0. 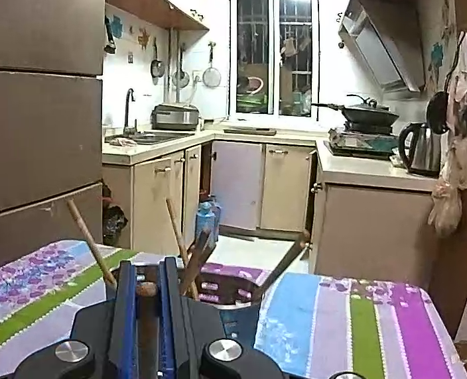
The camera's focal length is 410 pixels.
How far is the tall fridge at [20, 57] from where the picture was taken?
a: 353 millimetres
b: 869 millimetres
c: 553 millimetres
b
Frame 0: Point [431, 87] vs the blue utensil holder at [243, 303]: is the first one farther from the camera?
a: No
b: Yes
b
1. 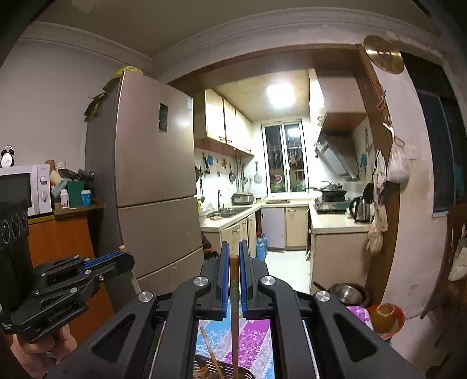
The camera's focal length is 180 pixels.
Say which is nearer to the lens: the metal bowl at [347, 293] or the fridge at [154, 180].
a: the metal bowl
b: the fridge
b
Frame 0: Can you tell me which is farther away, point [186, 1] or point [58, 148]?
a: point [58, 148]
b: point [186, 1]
b
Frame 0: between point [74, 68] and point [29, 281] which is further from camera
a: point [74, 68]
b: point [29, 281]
a
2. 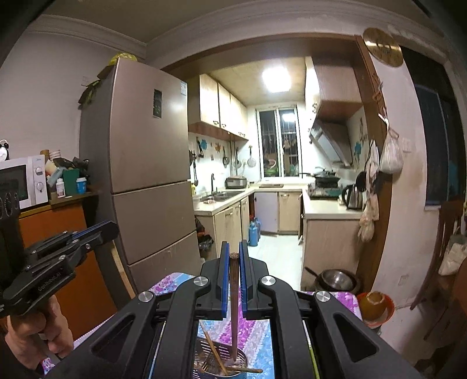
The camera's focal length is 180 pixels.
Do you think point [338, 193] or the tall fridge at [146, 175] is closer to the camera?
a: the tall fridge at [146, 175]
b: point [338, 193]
a
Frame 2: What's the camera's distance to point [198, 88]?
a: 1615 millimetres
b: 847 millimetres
a
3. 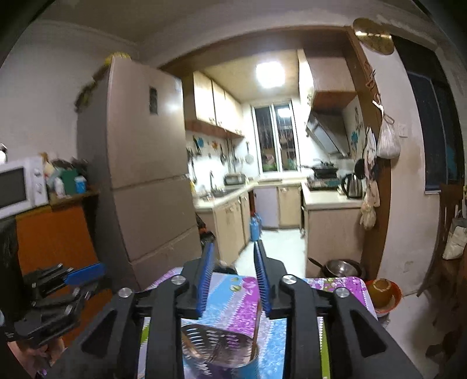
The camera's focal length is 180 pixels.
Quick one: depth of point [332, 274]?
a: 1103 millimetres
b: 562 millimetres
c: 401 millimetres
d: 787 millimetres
a
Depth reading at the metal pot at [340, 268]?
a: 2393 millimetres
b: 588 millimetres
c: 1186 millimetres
c
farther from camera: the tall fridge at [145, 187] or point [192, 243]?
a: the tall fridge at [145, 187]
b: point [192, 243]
b
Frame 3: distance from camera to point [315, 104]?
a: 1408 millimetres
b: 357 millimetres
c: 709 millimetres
a
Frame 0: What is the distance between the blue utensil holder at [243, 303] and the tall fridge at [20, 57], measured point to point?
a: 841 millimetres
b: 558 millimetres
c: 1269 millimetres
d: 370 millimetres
a
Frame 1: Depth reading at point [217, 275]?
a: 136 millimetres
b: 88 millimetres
b
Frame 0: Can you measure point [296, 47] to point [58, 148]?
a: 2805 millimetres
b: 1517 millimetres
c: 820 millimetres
a
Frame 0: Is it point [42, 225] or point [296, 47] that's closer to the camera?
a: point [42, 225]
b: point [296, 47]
a
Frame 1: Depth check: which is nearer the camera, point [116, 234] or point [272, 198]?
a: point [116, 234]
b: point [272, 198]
a
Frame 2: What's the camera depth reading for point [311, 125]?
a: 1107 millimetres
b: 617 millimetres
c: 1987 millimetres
c
